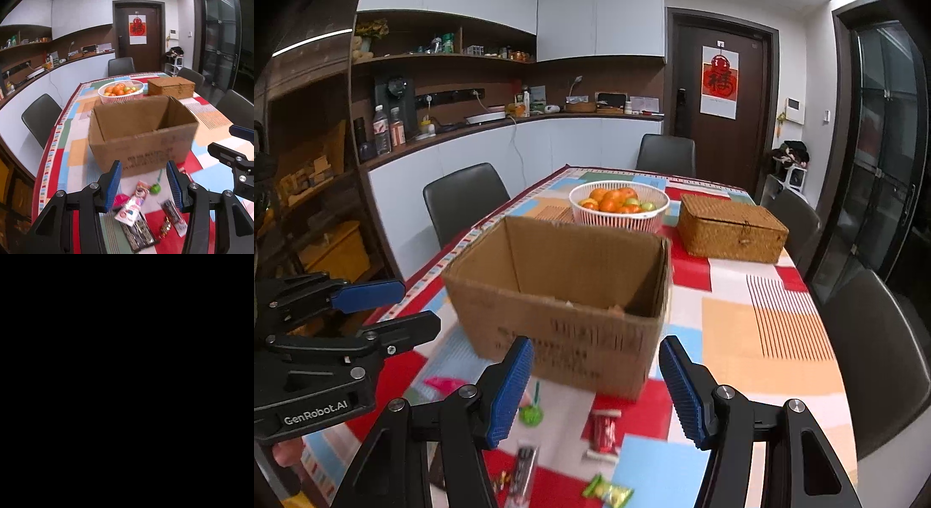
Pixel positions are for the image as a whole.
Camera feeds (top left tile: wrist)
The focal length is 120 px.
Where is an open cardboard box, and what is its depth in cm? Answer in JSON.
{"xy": [143, 136], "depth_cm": 21.7}
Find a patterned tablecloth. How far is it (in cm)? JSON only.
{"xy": [219, 127], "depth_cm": 45.9}
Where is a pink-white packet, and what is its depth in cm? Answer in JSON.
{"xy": [132, 209], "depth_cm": 22.1}
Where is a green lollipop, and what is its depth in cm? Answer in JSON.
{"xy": [155, 188], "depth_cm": 26.4}
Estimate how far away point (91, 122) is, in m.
0.252
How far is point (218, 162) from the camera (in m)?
0.328
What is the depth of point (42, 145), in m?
0.577
